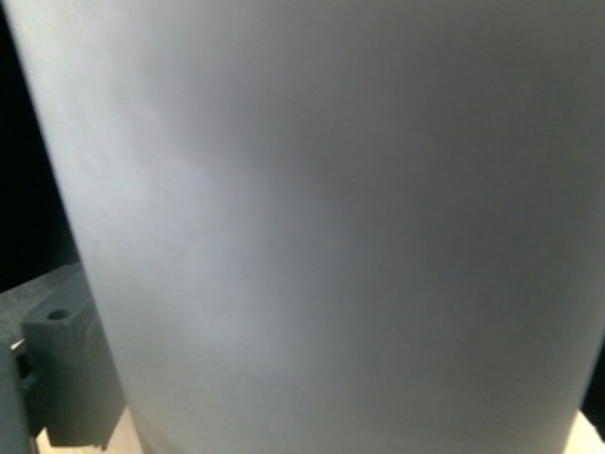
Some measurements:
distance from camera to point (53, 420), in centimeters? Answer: 7.1 centimeters.
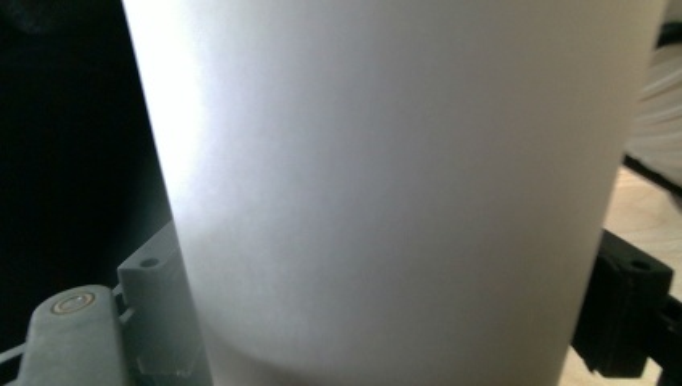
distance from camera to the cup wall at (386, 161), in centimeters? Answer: 4.3 centimeters.
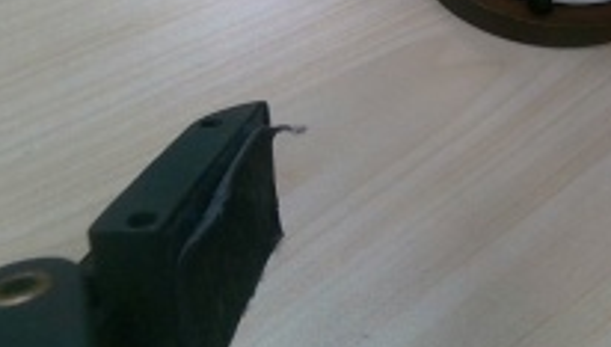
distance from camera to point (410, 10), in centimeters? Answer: 22.8 centimeters.
